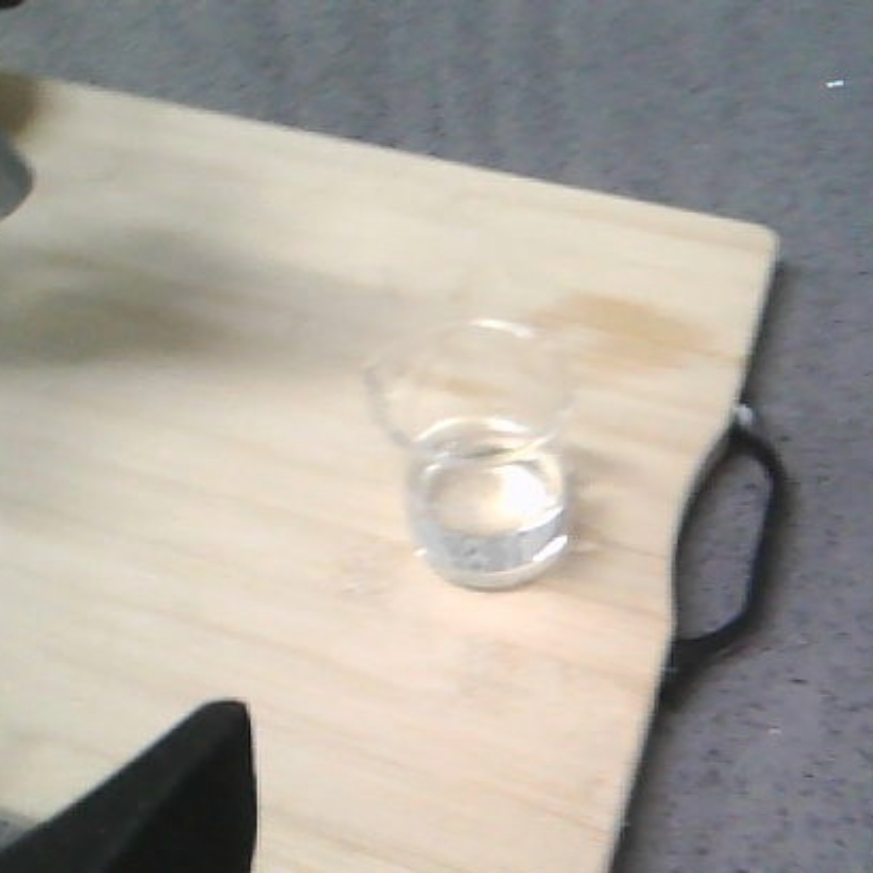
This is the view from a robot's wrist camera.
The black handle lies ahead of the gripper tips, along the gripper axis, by 146mm.
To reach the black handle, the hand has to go right.
